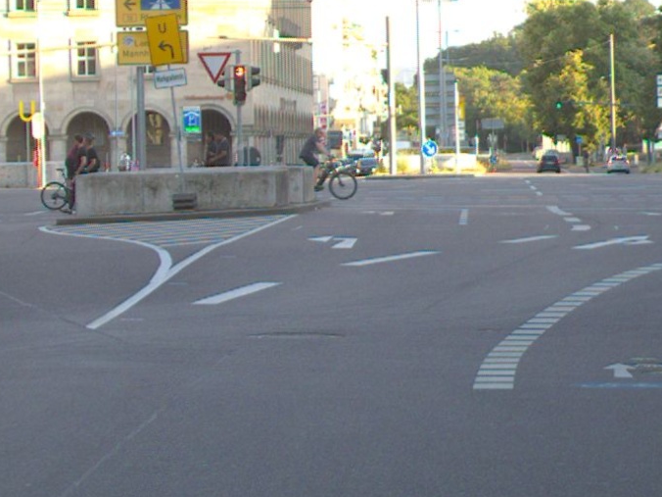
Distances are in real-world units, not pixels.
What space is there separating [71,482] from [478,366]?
27.7 ft

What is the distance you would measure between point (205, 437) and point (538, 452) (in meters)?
1.90

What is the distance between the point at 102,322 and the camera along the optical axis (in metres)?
28.8

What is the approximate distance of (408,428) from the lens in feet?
59.0

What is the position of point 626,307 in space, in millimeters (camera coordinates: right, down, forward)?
(2634, 521, 29882)

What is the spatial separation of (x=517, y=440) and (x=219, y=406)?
2.95 meters

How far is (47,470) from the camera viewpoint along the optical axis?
15.7m

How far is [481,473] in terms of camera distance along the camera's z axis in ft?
50.6

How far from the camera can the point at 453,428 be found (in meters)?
18.0

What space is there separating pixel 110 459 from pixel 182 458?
1.16 feet

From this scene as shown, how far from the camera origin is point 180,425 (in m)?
18.2

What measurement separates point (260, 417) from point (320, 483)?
12.7ft

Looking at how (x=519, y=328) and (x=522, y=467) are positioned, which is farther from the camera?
(x=519, y=328)

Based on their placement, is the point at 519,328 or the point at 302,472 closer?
the point at 302,472

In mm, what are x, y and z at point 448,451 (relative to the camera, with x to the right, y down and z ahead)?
(577, 991, 16542)

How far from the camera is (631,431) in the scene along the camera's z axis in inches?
696

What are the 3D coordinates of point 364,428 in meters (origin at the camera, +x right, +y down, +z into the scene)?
(0.18, 0.96, 18.02)

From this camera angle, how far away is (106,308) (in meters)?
30.3

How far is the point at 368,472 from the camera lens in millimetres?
15396

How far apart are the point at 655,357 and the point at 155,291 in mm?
9515
